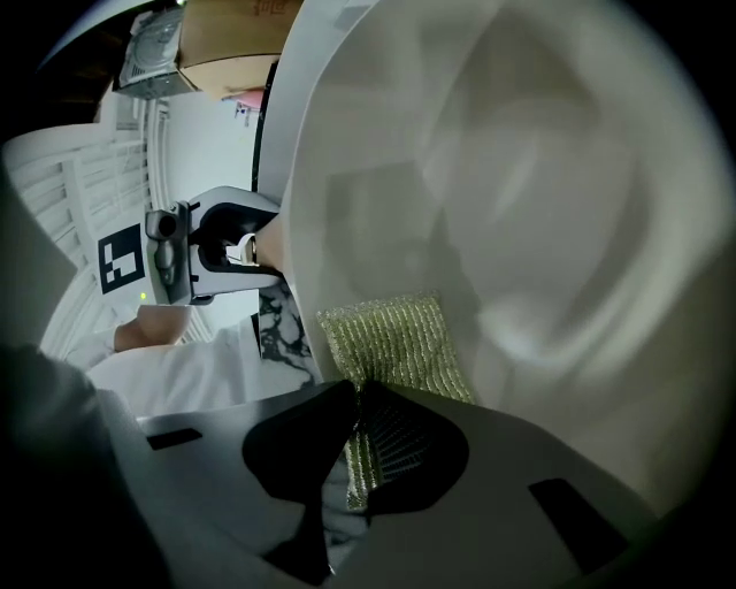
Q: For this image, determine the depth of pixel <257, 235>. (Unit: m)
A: It's 0.159 metres away.
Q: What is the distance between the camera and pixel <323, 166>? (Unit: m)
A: Pixel <323, 166> sits about 0.110 metres away.
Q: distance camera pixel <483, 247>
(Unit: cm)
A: Looks like 10.9 centimetres.
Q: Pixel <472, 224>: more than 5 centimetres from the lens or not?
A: yes
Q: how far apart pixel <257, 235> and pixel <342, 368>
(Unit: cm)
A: Somewhere around 15.9 centimetres.
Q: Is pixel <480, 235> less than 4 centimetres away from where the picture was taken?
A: no
